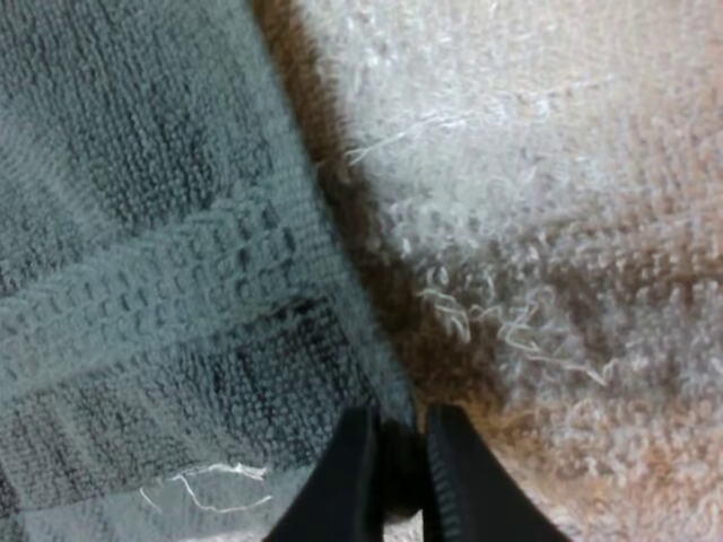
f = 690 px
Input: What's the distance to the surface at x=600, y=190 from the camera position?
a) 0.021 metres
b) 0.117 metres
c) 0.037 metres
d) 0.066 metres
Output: b
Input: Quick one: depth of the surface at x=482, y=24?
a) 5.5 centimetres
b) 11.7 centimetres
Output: b
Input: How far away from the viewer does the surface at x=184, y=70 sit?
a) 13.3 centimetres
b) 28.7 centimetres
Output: a
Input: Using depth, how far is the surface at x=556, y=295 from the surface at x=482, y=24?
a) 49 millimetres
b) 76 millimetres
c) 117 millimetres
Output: a
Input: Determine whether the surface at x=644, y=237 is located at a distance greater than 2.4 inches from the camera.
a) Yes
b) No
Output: a
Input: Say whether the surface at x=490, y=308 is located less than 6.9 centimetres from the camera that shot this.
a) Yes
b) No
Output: b
